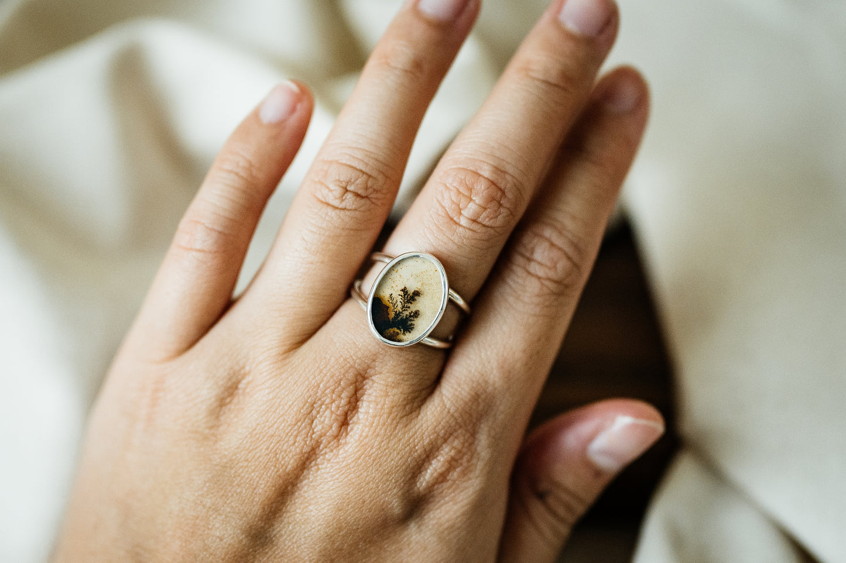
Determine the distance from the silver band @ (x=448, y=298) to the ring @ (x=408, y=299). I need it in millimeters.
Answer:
~8mm
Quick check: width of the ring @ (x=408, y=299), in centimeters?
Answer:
I'd put it at 2.0cm.
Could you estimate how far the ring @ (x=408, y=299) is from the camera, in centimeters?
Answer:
Somewhere near 13.2cm.
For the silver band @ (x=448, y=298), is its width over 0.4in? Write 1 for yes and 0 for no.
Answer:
1
